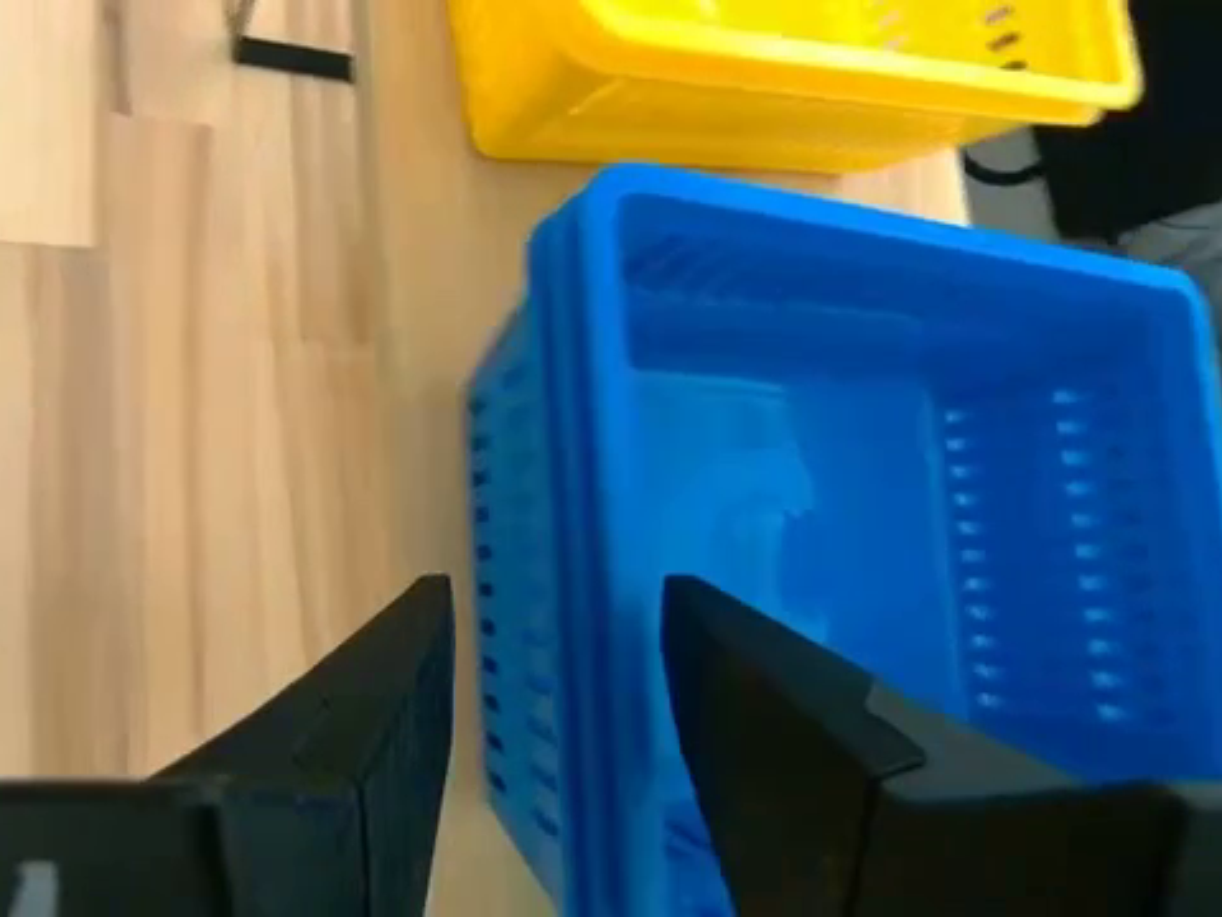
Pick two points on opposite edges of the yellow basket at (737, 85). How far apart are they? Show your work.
True size ≈ 14.5 cm
Edge pixels: (464, 86), (1139, 86)
Apparent size = 1139 − 464 = 675 px
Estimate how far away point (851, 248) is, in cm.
13.4
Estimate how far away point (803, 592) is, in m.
0.19
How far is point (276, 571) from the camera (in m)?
0.30
